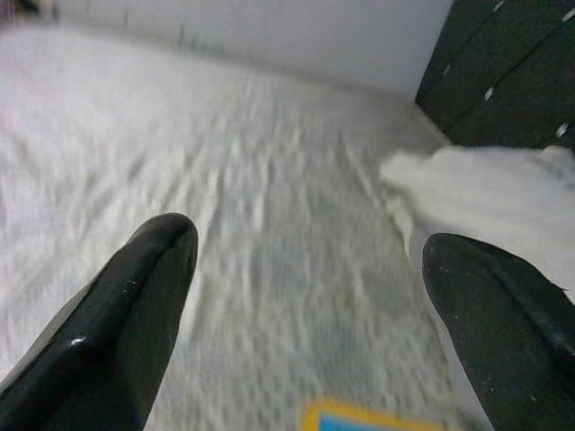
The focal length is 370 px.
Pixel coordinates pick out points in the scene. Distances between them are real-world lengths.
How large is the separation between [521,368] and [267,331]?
0.342m

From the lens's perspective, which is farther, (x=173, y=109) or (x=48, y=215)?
(x=173, y=109)

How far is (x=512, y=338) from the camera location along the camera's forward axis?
0.221 feet

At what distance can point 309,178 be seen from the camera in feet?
2.274

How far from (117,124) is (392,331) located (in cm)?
61.9

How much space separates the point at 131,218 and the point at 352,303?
30.9cm

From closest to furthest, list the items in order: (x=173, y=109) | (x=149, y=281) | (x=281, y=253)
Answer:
(x=149, y=281) < (x=281, y=253) < (x=173, y=109)

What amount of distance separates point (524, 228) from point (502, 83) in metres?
0.607

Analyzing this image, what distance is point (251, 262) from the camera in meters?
0.468

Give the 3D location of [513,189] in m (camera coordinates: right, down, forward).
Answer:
(0.283, -0.034, 0.463)

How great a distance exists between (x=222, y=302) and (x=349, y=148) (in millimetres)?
557

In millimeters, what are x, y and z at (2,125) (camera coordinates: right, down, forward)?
(-489, -153, 618)

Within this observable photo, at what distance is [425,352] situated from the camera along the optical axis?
41.7 cm

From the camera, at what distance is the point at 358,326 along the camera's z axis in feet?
1.395

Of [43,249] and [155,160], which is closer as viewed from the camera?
[43,249]

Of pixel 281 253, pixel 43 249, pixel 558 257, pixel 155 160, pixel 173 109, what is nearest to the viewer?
pixel 558 257

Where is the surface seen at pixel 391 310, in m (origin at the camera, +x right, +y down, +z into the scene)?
(0.126, 0.119, 0.460)

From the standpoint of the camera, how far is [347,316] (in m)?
0.433

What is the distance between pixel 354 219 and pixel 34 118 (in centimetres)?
60.0

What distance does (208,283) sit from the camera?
0.423 meters

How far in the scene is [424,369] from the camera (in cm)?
39.8

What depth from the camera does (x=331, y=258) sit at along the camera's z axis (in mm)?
514

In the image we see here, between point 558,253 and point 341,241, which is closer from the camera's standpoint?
point 558,253
